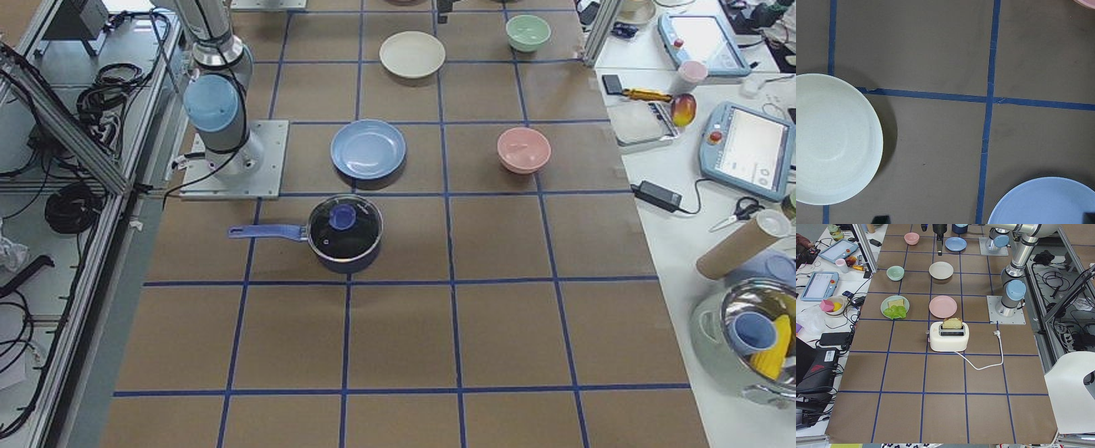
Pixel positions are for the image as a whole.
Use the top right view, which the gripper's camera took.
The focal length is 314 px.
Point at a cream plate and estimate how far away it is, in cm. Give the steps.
Position in the image: (817, 138)
Edges: (816, 73), (816, 204)
Span in pixels = 204 - 73 = 131 px
Actual span ≈ 20.3 cm
Distance from the camera = focal length * actual span / span in pixels = 314 * 20.3 / 131 = 48.7 cm
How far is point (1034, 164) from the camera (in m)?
0.492
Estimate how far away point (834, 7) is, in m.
0.474
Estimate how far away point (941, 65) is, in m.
0.479
